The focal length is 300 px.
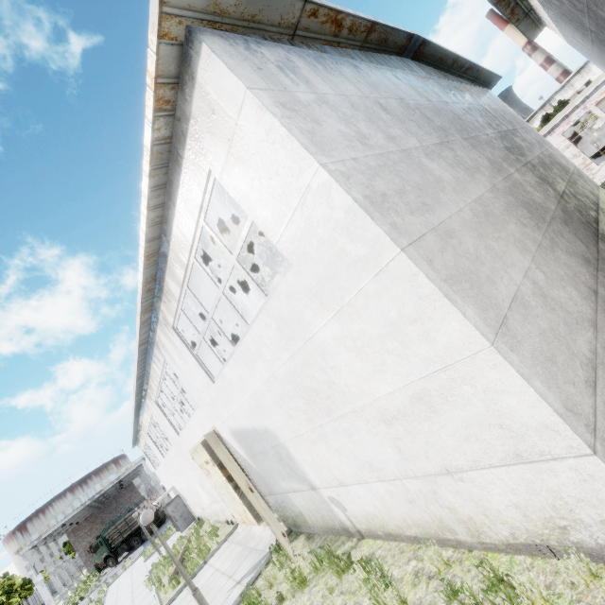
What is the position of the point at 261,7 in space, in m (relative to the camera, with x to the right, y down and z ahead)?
(-0.62, -4.42, 4.53)

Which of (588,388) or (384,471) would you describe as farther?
(384,471)

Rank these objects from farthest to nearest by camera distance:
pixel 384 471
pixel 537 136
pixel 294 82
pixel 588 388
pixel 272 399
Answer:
1. pixel 537 136
2. pixel 272 399
3. pixel 384 471
4. pixel 294 82
5. pixel 588 388

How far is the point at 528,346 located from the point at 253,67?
16.2 feet

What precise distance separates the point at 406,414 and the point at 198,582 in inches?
503

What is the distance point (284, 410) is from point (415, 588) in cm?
352

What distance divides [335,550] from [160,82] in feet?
31.5

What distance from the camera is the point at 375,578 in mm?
5039

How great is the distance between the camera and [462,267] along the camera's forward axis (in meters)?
3.70

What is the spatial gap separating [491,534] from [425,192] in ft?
16.0

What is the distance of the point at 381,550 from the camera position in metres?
5.89

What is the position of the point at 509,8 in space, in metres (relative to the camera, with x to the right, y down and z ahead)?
(7.19, -10.17, 10.48)

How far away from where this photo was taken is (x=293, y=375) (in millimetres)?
5727

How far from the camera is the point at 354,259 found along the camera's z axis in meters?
3.73

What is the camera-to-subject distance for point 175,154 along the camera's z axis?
5250 millimetres

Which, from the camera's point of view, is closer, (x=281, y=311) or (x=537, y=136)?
(x=281, y=311)

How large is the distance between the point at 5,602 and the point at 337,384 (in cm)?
10539

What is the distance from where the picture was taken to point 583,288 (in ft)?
17.2

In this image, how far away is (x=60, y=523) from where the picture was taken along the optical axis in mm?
34469

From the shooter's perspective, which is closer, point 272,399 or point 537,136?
point 272,399

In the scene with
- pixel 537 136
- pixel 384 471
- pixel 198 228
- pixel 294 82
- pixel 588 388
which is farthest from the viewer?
pixel 537 136

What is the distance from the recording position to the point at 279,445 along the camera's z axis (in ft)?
24.5

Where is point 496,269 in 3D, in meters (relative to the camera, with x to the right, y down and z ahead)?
(2.63, -0.44, 4.10)
